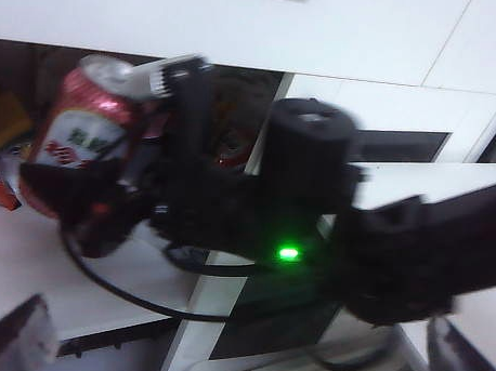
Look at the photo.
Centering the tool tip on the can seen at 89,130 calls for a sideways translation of 4.7 in to the left.
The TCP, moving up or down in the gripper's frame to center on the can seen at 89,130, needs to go 3.3 in down.
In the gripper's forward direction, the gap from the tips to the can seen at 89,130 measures 8.4 in.
